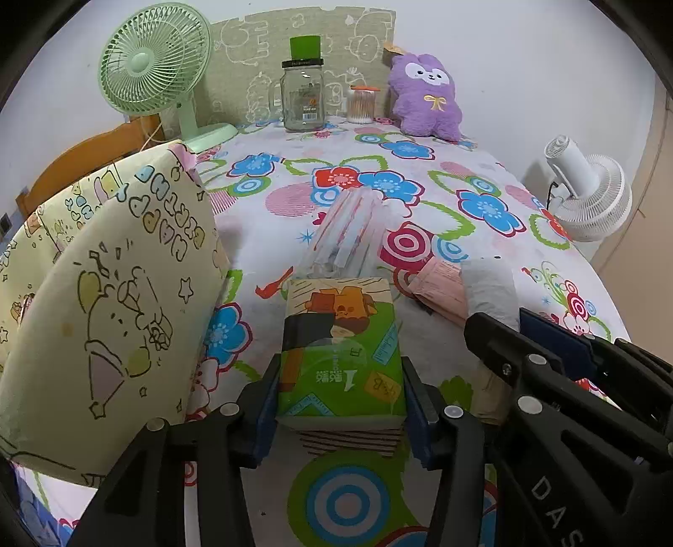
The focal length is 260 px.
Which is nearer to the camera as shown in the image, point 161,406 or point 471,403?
point 161,406

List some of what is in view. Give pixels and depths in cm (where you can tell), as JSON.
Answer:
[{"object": "clear straw packet", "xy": [349, 229]}, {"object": "green tissue pack", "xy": [339, 358], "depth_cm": 10.2}, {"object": "yellow gift bag", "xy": [105, 303]}, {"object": "table", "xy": [484, 185], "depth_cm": 26.9}]

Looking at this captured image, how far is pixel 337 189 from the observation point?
240mm

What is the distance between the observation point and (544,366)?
0.060m

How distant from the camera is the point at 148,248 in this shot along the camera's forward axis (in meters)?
0.080

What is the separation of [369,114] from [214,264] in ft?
1.500

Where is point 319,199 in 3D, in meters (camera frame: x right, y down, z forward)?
(-0.018, -0.087, 0.228)

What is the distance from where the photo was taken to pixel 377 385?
0.096 metres

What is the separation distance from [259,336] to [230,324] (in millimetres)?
21

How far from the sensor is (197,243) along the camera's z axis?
0.120 m

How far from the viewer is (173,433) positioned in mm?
64

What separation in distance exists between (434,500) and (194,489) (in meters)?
0.112

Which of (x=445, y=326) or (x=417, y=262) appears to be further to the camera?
(x=417, y=262)

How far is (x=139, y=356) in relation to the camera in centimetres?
7.3

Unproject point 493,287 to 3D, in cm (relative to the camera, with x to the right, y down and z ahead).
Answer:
(7.7, -0.3, 11.3)

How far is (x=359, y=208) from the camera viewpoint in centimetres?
18.8

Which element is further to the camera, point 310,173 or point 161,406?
point 310,173

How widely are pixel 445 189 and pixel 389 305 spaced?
0.659ft
